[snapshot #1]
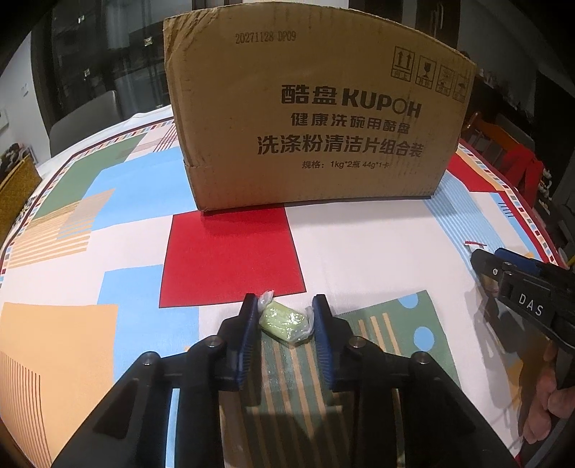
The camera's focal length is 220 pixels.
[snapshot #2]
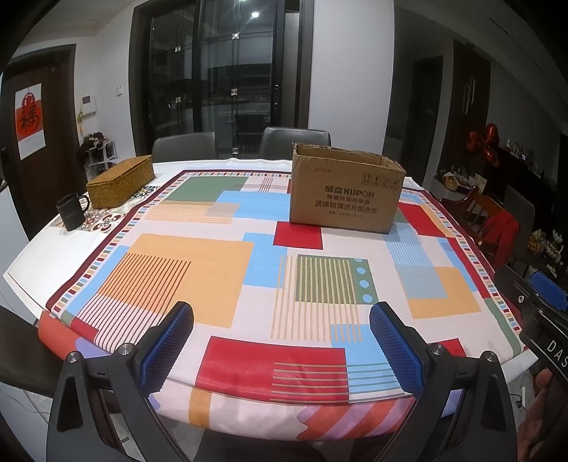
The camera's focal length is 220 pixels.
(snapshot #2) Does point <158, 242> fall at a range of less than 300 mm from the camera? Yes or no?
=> no
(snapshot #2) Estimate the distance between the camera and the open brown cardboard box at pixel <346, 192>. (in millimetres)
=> It's 416 mm away.
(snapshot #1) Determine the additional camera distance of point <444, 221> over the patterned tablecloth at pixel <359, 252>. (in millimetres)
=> It's 24 mm farther away.
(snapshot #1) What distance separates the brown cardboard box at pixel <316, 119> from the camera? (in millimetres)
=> Estimated at 123 mm.
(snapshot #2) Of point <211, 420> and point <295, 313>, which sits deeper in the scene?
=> It would be point <295, 313>.
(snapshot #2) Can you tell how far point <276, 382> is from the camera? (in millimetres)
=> 213 mm or so.
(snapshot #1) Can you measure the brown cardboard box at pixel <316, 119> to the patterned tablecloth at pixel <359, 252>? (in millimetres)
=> I'd say 96 mm.
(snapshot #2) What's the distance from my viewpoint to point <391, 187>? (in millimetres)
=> Point <391, 187> sits about 394 mm away.
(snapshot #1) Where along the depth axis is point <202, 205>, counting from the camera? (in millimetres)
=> Close to 162 mm.
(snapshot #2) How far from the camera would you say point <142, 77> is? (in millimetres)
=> Maybe 1264 mm.
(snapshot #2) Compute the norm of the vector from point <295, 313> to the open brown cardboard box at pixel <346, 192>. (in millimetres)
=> My estimate is 258 mm.
